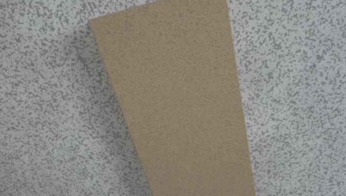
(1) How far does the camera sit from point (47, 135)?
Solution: About 240 mm
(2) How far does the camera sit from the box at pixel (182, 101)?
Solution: About 192 mm
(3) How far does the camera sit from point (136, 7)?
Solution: About 166 mm
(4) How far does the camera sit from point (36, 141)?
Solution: About 243 mm
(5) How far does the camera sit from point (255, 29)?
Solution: About 195 mm
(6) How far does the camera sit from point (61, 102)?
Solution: About 225 mm
